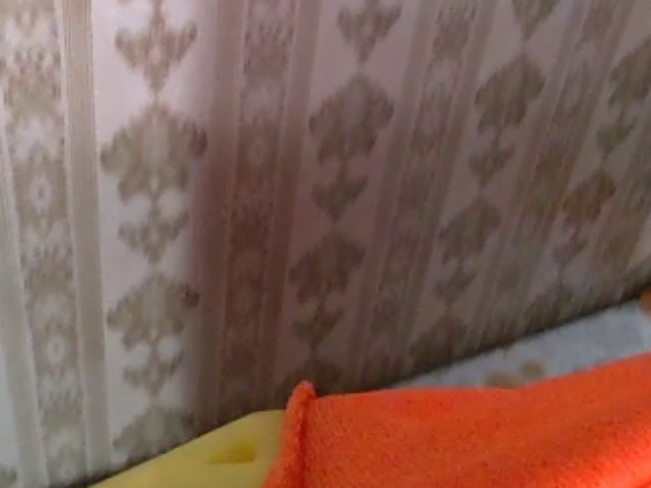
Now find how far the stitched hem seen at column 601, row 484 is from the spot at column 490, row 11.
Around 508 mm.
Now find how far the spot at column 35, row 293 is from the spot at column 283, row 228.
Around 178 mm.
Now find how far the spot at column 99, row 222 is from the spot at column 57, row 420.
Around 179 mm.
Now find how far the spot at column 641, row 315 is from the spot at column 369, row 236.
Around 404 mm.
Looking at this photo, is the spot at column 490, row 11 or the stitched hem seen at column 601, row 484 farther from where the picture was taken?
The spot at column 490, row 11.
what depth is the spot at column 641, row 315 at
Around 877 mm.
Estimate the distance from the camera to the spot at column 369, row 236.
Around 628 mm.
What's the range from the camera to the spot at column 57, row 420?
Around 585 mm.
